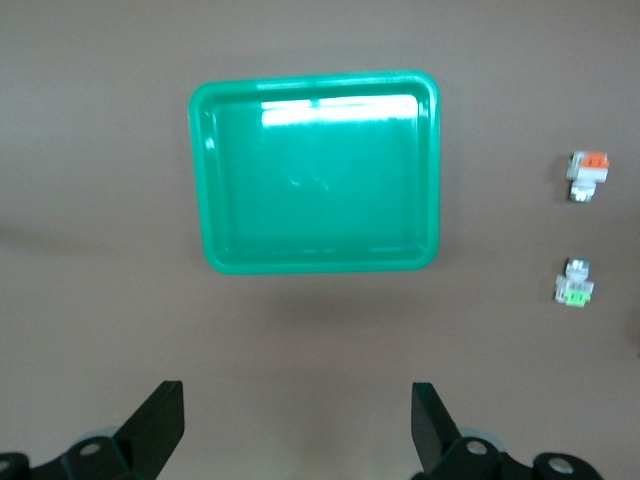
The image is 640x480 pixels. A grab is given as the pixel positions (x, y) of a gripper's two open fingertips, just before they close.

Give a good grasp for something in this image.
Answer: [[545, 287], [595, 276]]

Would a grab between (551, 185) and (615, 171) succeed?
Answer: Yes

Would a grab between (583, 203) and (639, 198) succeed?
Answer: No

